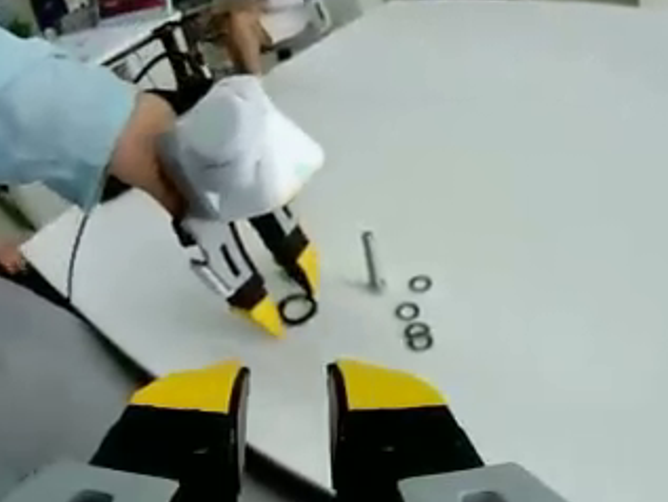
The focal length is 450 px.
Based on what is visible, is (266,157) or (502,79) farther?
(502,79)

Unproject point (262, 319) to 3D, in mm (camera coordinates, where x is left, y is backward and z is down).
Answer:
(52, -329, 52)

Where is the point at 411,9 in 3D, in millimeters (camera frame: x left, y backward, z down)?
(-236, -1090, -650)

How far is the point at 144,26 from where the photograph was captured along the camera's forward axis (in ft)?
2.307

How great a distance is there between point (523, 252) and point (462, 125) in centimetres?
24.6

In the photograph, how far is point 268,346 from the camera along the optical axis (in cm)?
35.1

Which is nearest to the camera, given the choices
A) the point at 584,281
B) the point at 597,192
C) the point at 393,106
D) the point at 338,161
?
the point at 584,281

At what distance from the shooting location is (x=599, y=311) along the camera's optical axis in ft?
1.002

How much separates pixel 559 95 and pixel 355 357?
19.19 inches

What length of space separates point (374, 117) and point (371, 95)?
0.082m

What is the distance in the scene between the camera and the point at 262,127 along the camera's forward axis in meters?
0.221

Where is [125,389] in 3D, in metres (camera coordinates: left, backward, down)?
(0.173, -0.344, 0.127)

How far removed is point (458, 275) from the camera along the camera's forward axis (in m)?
0.370

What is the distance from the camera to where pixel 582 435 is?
0.788 ft

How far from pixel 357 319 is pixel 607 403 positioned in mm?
208

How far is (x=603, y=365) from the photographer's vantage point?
0.892 feet

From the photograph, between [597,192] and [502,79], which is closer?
[597,192]

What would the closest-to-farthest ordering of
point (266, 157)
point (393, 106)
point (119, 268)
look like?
point (266, 157)
point (119, 268)
point (393, 106)

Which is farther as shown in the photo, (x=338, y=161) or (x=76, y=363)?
(x=338, y=161)

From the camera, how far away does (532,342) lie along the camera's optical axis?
304 mm

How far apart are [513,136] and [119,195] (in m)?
0.548

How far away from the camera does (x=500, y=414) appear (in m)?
0.269

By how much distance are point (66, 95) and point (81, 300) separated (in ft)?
0.906
